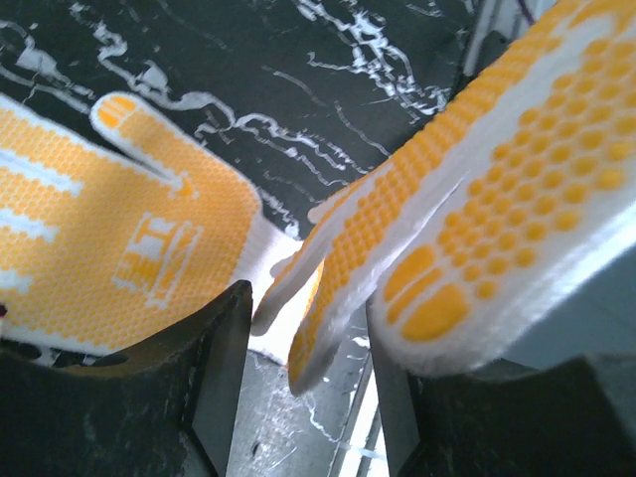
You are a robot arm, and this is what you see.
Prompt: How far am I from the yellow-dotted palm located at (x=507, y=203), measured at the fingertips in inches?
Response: roughly 3.8 in

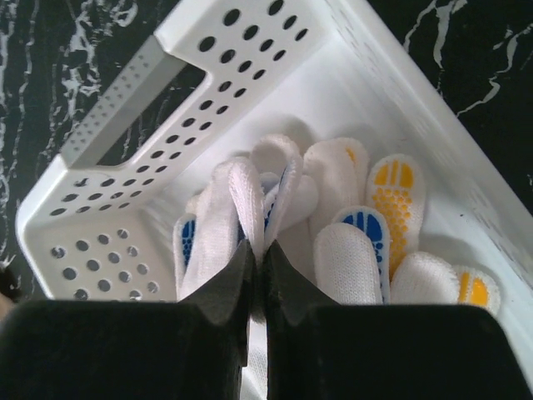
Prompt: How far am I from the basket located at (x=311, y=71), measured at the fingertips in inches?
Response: roughly 4.1 in

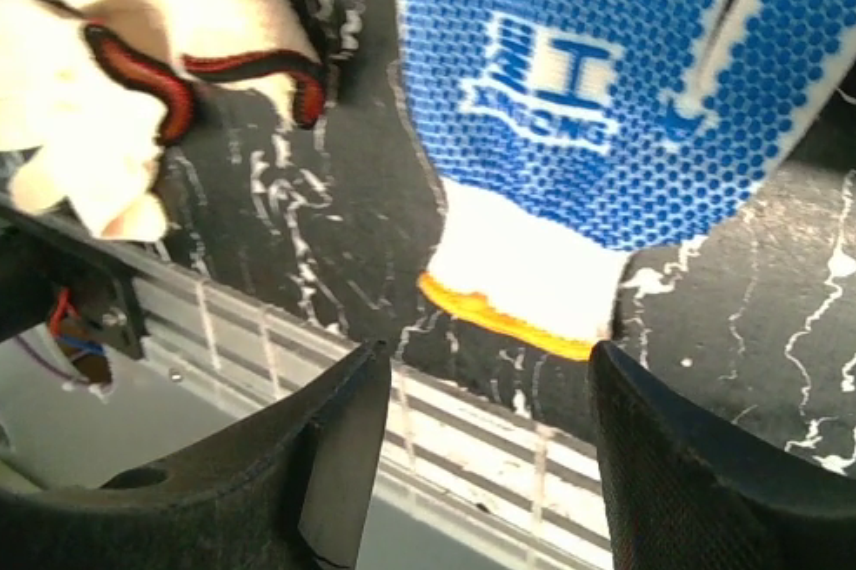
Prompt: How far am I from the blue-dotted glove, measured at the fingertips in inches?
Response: roughly 3.3 in

